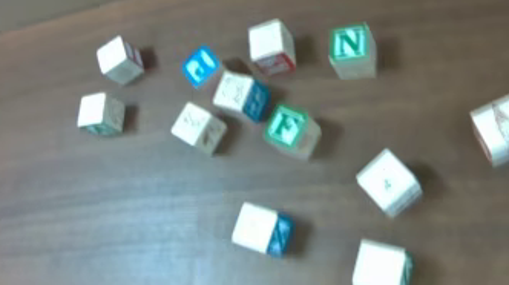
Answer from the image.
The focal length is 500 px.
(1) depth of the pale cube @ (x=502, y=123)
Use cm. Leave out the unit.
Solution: 32.0
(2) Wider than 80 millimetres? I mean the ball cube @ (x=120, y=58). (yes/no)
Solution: No.
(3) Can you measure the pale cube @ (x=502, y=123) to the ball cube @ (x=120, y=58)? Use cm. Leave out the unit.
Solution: 34.5
